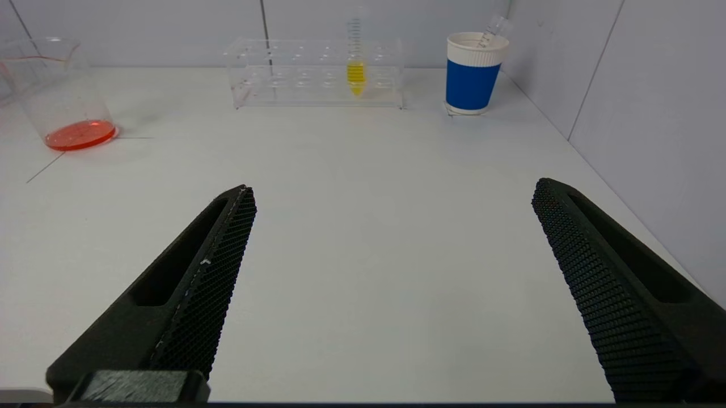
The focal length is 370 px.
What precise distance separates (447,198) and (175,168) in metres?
0.287

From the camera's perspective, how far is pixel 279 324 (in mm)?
246

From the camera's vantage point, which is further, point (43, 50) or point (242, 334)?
point (43, 50)

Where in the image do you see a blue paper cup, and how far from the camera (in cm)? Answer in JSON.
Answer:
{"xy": [471, 73], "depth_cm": 46.3}

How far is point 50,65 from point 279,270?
0.325 metres

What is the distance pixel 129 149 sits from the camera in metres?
0.424

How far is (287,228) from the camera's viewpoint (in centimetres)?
32.1

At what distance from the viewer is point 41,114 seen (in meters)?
0.395

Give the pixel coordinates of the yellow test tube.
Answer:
(355,57)

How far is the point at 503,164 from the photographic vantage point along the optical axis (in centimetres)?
40.5

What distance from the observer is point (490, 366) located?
224mm

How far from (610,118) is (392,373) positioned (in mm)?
339

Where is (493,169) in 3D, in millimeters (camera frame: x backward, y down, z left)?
(-397, -42, -137)

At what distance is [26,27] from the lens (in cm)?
61.1

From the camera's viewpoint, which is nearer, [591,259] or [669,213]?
[591,259]

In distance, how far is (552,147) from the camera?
436mm

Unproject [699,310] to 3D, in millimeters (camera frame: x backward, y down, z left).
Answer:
(-72, 20, -65)

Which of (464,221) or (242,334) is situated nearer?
(242,334)

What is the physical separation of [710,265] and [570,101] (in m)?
0.243
